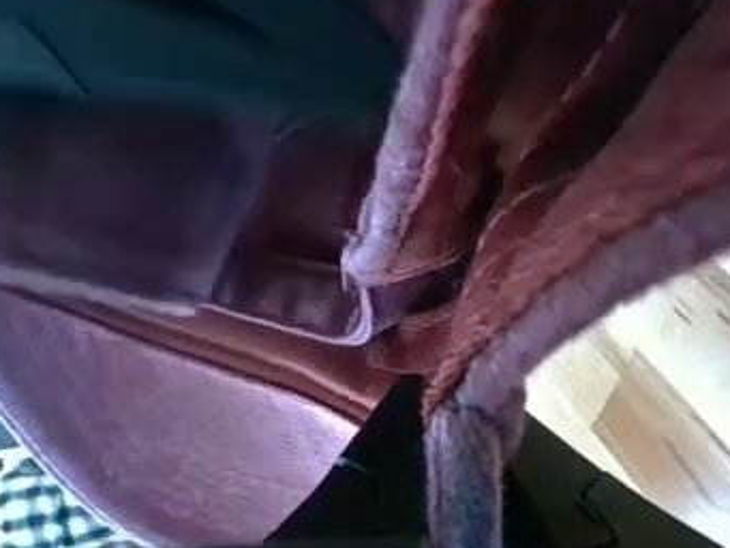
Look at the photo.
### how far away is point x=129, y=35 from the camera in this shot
0.080 m

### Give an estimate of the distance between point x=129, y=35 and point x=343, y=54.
0.024 m

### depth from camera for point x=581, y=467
0.073 m

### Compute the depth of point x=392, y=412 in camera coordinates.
0.092 m

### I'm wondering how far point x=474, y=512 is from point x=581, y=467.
0.013 m

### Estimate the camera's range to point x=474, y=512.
0.070 m

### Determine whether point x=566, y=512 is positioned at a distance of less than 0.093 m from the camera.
yes

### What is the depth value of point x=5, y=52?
0.081 m

